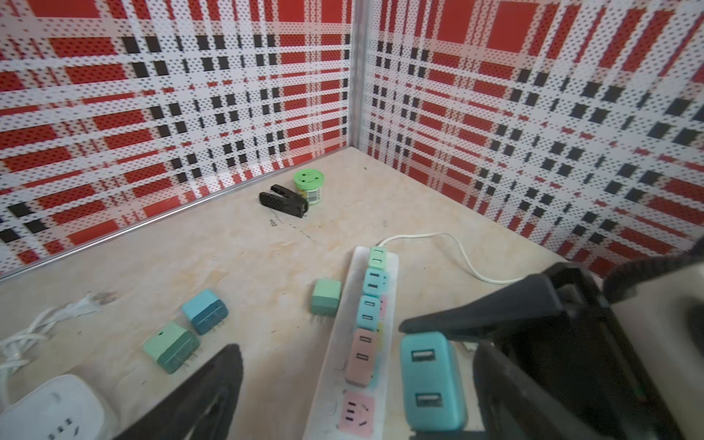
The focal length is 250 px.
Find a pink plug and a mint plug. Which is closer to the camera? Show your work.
Pink plug: at (360, 356), depth ≈ 26.1 cm
Mint plug: at (325, 297), depth ≈ 36.2 cm
Compare the depths: 26.1 < 36.2
Closer to the camera: pink plug
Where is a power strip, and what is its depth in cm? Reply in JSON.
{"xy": [333, 366], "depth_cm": 29.3}
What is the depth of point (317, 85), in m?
0.678
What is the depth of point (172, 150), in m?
0.515
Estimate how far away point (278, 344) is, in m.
0.336
